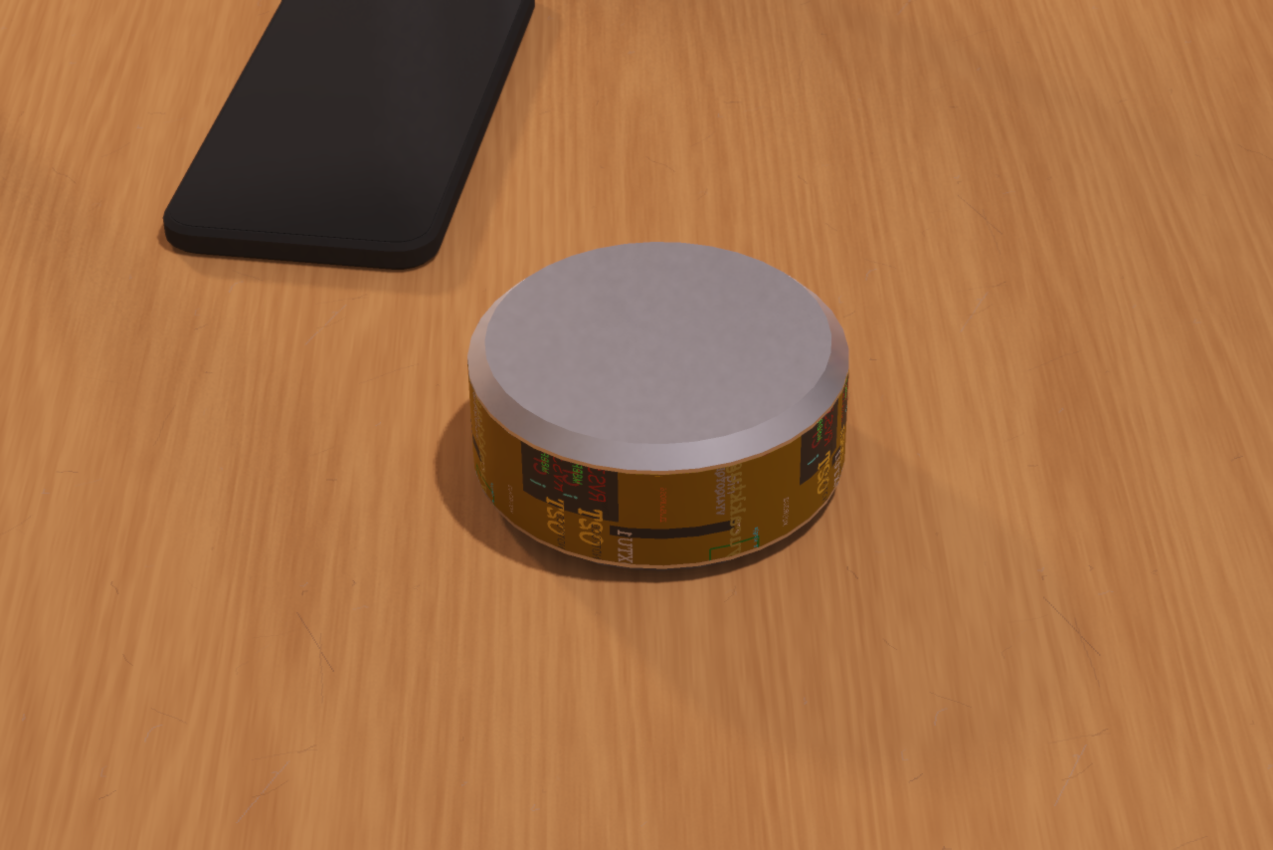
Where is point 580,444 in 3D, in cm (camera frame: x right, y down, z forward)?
(-1.2, 0.4, 55.3)

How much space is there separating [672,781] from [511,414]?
9.1 centimetres

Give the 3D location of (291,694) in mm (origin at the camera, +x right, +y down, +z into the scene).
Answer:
(-71, 56, 541)

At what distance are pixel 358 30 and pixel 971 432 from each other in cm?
23.9

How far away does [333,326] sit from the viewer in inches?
25.43

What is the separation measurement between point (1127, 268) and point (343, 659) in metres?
0.235

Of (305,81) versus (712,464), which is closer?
(712,464)

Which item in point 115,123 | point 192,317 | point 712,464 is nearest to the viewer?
point 712,464

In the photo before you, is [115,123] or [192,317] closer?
[192,317]

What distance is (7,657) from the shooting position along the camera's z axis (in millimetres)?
551

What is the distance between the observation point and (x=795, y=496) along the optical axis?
0.568m

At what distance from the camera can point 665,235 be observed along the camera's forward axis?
67.7 cm

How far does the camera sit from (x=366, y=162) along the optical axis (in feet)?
2.267

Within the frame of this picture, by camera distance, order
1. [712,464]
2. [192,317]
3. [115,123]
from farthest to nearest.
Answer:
[115,123] > [192,317] > [712,464]

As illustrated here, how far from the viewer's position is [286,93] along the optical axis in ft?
2.364

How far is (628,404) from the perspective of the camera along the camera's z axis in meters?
0.561

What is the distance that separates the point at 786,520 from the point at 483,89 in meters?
0.203

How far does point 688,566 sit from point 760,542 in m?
0.017

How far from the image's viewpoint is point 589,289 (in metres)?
0.596

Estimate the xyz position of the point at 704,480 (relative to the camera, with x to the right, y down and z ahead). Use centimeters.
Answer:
(1.4, 1.2, 55.2)

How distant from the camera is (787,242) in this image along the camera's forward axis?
673 mm

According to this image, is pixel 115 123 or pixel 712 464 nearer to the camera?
pixel 712 464

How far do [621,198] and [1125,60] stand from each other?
160 millimetres
